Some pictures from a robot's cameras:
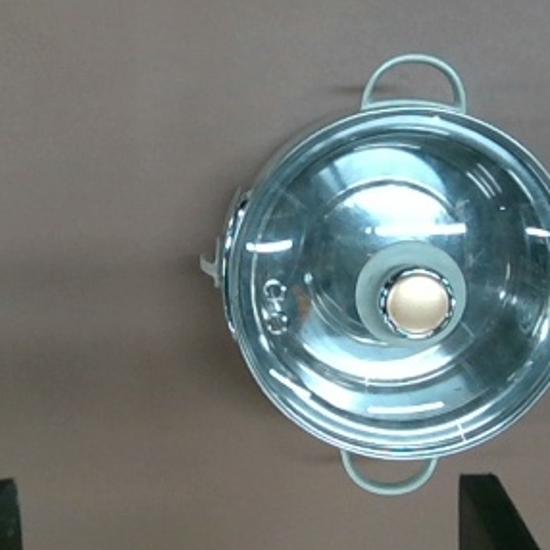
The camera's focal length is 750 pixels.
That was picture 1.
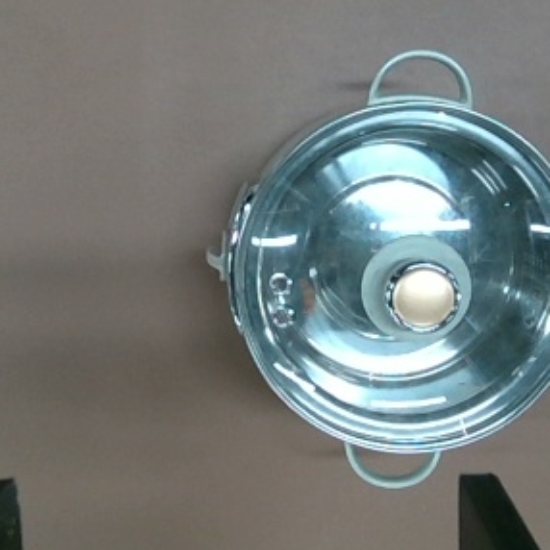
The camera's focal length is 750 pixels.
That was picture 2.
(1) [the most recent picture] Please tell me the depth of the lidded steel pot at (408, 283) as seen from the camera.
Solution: About 46cm.
